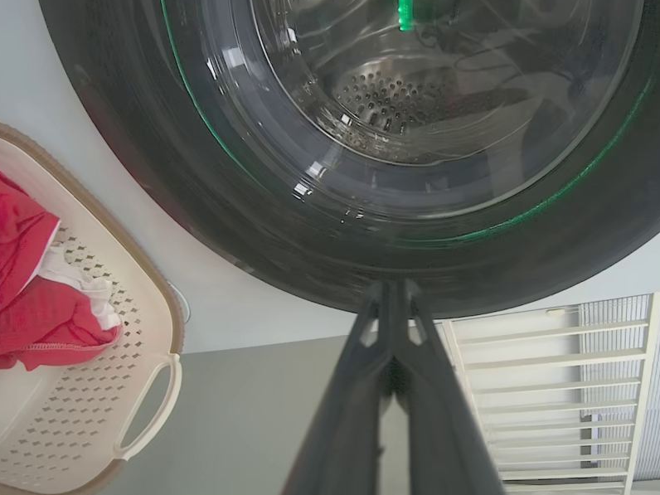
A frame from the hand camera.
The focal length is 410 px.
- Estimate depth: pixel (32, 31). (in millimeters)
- About 344 mm
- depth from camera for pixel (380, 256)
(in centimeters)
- About 37.2 cm
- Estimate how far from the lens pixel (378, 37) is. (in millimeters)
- About 327 mm
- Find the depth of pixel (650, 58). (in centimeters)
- About 23.8 cm
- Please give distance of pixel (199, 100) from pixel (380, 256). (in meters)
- About 0.197 m
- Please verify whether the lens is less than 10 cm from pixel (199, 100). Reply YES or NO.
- NO
